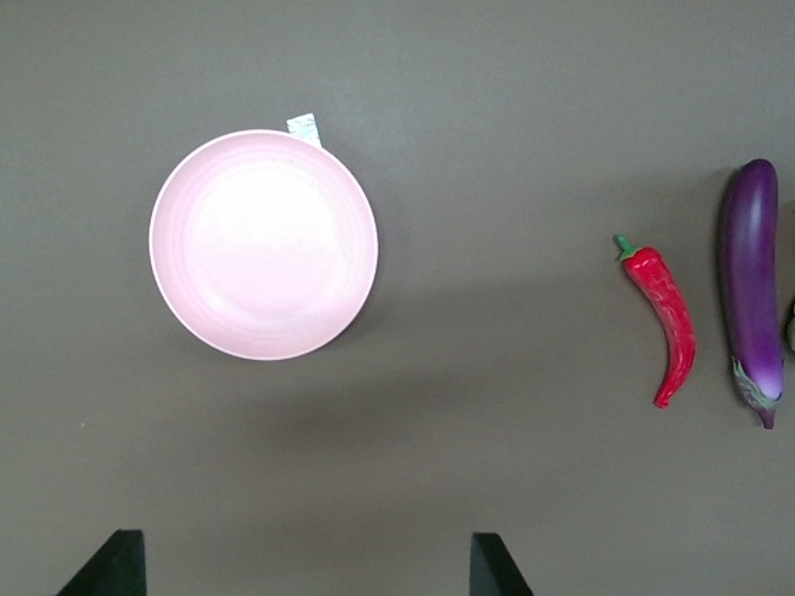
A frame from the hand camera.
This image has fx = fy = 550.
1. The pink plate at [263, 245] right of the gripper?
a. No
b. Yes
a
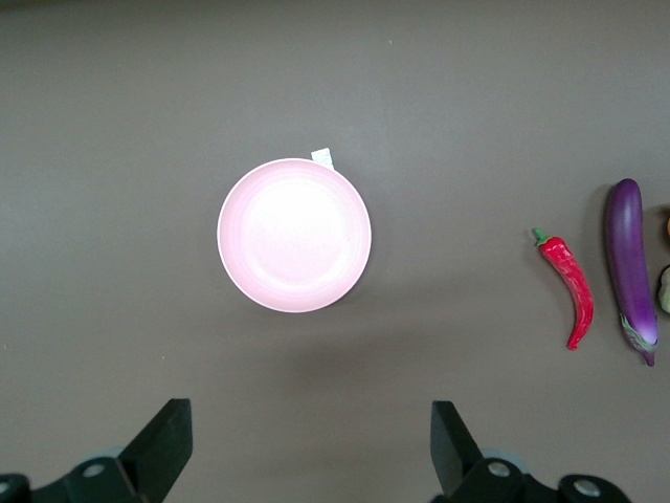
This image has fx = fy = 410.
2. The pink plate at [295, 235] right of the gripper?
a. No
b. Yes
a
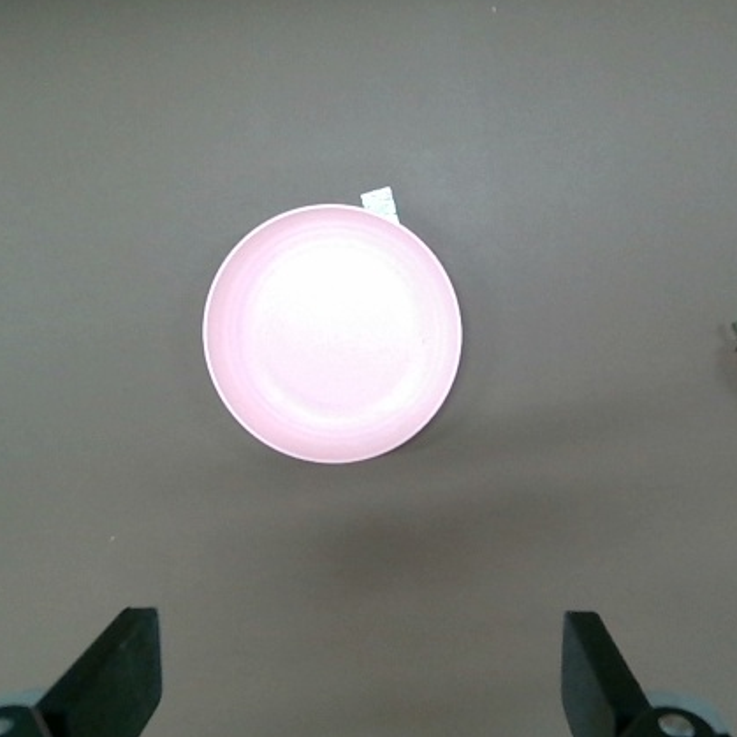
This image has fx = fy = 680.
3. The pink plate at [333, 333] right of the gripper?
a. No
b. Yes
a
